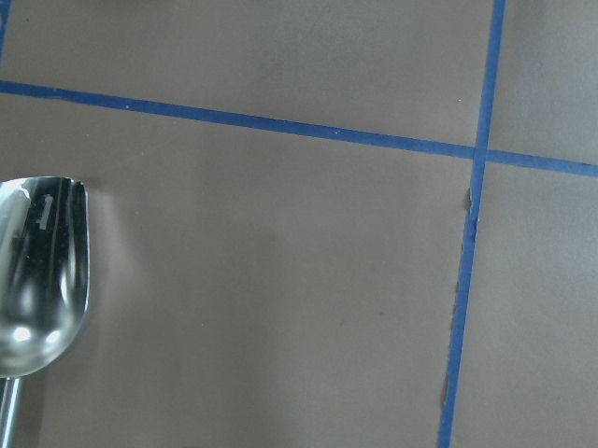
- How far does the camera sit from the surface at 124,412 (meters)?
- 0.340m
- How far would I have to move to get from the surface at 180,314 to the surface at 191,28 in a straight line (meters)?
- 0.232m
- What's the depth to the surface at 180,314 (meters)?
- 0.344m
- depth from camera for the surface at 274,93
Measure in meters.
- 0.352m
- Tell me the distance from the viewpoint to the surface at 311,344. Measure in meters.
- 0.344m
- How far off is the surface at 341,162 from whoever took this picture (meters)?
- 0.351m
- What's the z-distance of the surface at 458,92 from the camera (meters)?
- 0.355m
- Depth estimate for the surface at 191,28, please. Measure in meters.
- 0.353m
